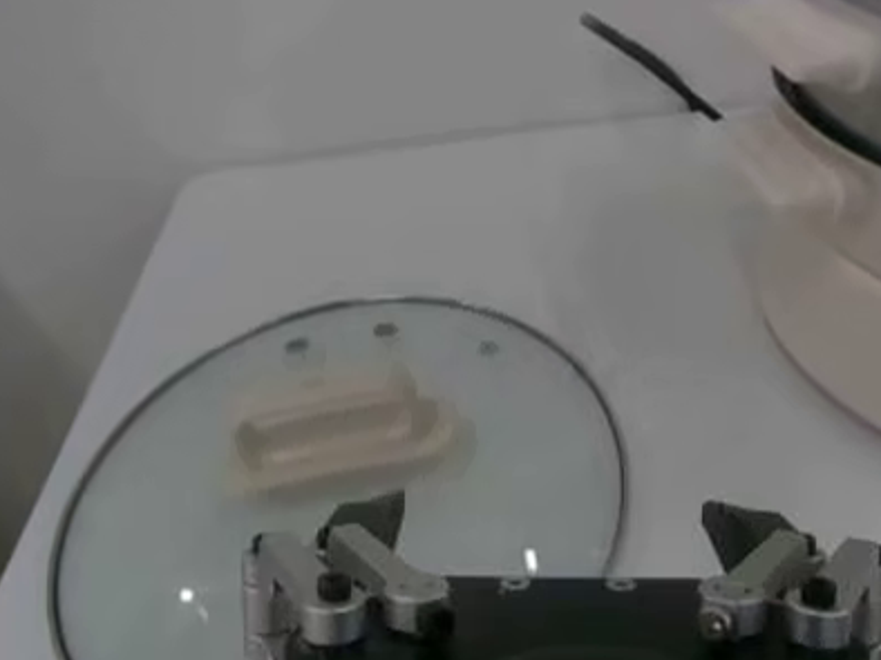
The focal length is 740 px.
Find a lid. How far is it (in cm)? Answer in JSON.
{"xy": [495, 441], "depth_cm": 37.8}
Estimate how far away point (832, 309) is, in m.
0.368
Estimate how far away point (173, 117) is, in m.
0.595
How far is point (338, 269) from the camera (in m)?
0.513
